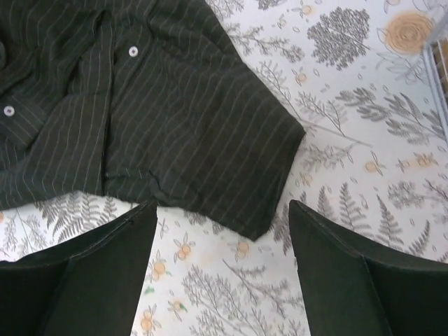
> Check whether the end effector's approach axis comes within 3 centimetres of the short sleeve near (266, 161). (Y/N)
N
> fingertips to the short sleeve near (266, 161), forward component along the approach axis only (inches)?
3.4 inches
